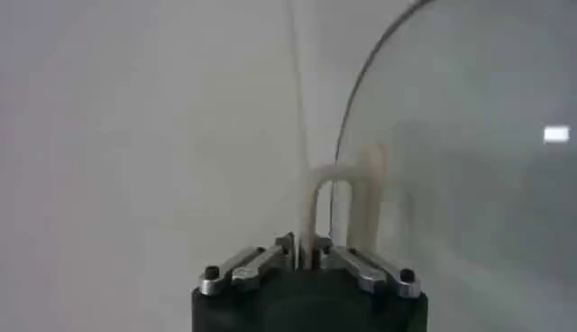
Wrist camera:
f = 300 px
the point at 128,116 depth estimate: 51.4 centimeters.
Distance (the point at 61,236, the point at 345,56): 56.7 centimeters.
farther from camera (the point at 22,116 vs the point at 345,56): The point at 22,116.
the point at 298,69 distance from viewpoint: 53.0 centimeters.
